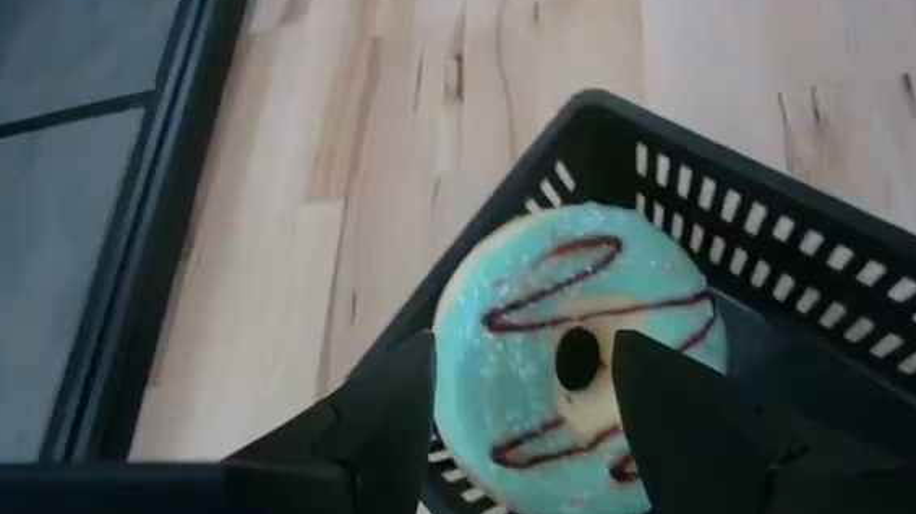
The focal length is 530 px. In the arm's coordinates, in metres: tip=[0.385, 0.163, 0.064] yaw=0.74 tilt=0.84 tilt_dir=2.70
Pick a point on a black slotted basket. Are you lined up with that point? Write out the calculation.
Black slotted basket: at (804, 206)
Spot straight below the gripper: (551, 364)
Error right in the image ≈ 0.059 m
Error up in the image ≈ 0.032 m
Image right, in the arm's axes = (cos(yaw), sin(yaw)) = (cos(0.74), sin(0.74)) = (0.738, 0.674)
Image up, in the arm's axes = (-sin(yaw), cos(yaw)) = (-0.674, 0.738)
Move = error right × image right + error up × image up = 0.059 × (0.738, 0.674) + 0.032 × (-0.674, 0.738) = (0.022, 0.063) m
Goal = tip + move = (0.385, 0.163) + (0.022, 0.063) = (0.407, 0.226) m
Length of the move = √(0.022² + 0.063²) = 0.067 m
Lined up (within 0.02 m)? 0.067 ≥ 0.02, so no
